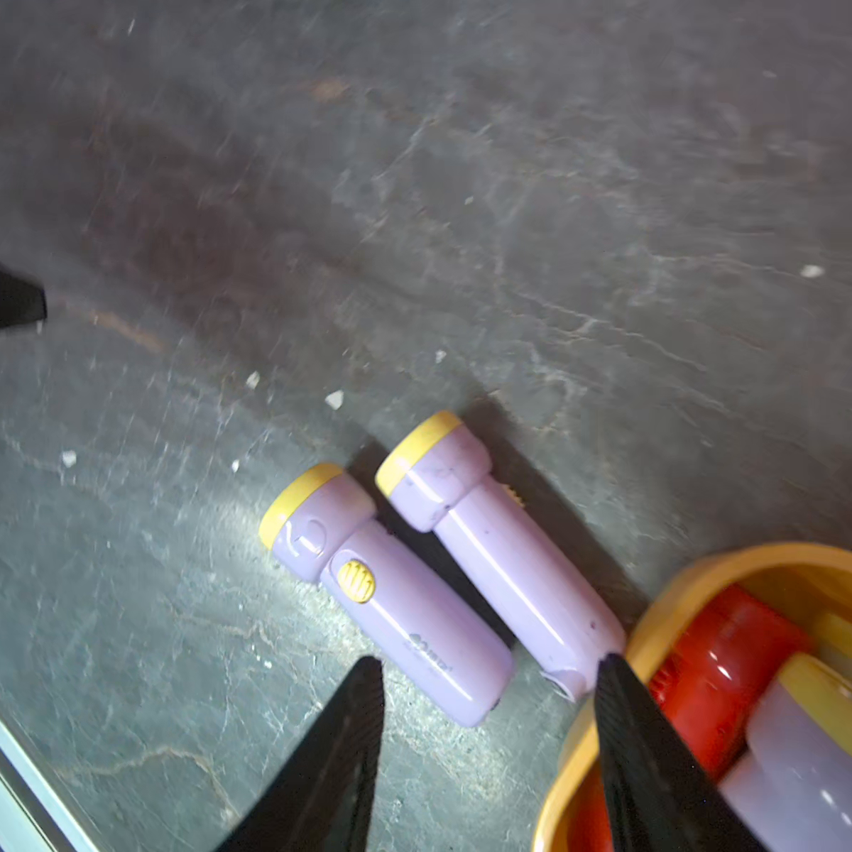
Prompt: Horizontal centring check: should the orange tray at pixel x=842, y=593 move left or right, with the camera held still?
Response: Left

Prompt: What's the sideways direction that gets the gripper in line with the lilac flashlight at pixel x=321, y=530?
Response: Left

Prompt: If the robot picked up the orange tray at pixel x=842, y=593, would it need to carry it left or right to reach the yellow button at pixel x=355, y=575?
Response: Left

